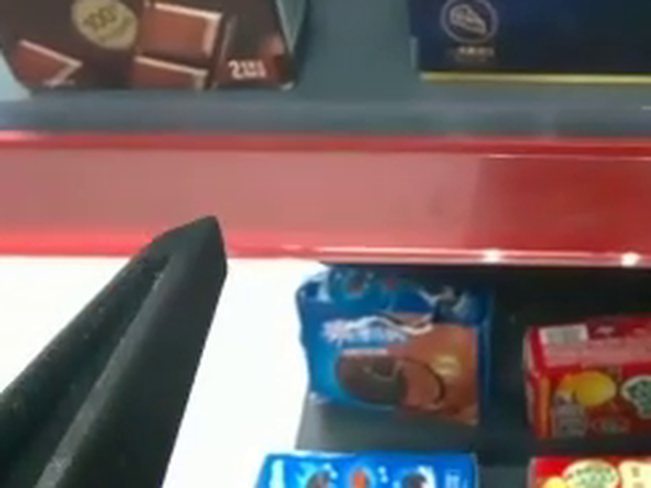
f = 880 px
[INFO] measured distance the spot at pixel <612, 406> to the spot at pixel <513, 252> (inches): 13.4
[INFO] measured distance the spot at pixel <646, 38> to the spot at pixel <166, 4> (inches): 5.3
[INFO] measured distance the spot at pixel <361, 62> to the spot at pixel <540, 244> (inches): 3.1
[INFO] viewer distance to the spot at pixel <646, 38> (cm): 23.8
